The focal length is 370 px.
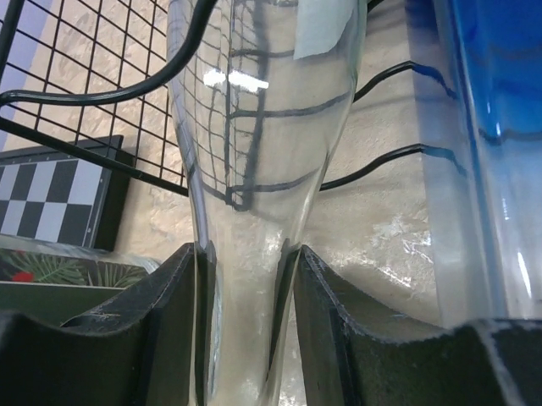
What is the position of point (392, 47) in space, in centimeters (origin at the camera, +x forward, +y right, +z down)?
(18.2, 5.9, -7.5)

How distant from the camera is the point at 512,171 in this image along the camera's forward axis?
0.466 feet

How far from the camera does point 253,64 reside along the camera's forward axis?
15.2cm

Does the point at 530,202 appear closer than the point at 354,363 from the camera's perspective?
No

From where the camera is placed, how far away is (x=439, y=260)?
148 mm

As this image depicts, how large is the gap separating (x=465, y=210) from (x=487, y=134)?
31mm

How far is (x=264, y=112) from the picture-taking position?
0.494 feet

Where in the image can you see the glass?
[265, 127]

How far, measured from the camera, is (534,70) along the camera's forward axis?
14.4 cm

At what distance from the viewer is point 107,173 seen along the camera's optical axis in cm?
25.3

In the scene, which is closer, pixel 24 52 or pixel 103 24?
pixel 103 24

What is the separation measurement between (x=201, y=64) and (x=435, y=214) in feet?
0.371

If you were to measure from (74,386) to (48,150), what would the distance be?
1.059 ft

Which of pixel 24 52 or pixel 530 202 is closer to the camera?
pixel 530 202

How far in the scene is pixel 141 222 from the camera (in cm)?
24.9

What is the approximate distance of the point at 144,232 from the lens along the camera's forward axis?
0.245 meters

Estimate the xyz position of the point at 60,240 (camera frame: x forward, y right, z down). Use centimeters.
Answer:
(26.3, -15.7, 2.8)

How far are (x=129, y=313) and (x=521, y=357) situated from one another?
0.067m
